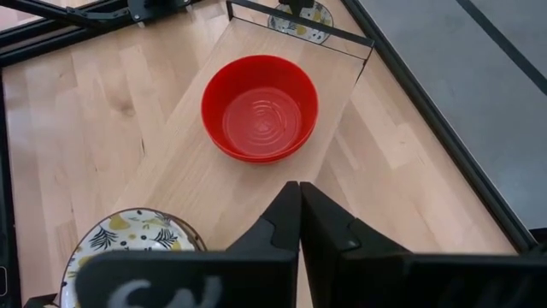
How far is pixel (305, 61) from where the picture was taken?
14.9 in

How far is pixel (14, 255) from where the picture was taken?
17.5 in

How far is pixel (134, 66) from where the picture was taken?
22.3 in

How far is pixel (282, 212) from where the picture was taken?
3.1 in

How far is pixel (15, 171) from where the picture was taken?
19.6 in

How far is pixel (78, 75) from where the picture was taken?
22.3 in

